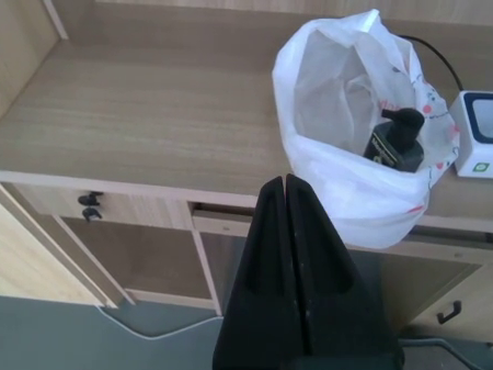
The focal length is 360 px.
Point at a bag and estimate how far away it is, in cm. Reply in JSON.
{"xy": [347, 70], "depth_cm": 60.2}
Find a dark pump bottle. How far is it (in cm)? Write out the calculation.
Location: (393, 149)
Edge pixels: (375, 127), (421, 146)
Apparent size = sqrt((421 - 375)^2 + (146 - 127)^2) = 50 px
Physical size: about 5.6 cm
Depth = focal length * physical size / apparent size = 360 * 5.6 / 50 = 40.3 cm
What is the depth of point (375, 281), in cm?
115.3
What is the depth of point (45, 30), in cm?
65.7
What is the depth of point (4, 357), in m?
1.047
